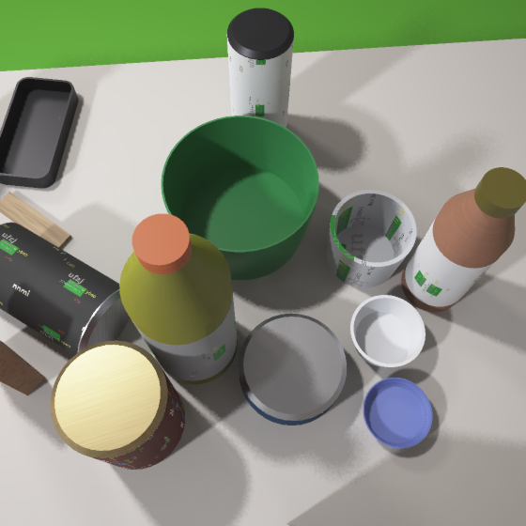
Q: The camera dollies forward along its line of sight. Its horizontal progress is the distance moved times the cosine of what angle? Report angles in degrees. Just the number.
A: 67
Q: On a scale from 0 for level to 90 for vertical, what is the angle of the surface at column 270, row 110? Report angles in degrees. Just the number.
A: 90
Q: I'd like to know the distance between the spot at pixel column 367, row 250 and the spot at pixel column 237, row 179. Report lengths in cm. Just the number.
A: 14
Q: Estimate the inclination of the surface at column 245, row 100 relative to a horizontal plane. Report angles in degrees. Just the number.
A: 90
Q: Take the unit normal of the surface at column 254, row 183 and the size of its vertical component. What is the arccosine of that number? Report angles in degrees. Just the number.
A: 0
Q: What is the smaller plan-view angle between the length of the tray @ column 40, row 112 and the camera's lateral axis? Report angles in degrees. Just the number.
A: 84
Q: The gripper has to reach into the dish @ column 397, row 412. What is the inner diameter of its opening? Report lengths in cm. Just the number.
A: 5
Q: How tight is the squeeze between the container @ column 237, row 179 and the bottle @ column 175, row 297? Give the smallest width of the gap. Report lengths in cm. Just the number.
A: 2
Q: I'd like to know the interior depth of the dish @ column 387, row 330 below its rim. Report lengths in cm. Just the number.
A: 2
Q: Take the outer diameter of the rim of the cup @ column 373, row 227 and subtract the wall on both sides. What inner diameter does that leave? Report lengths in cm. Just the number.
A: 6
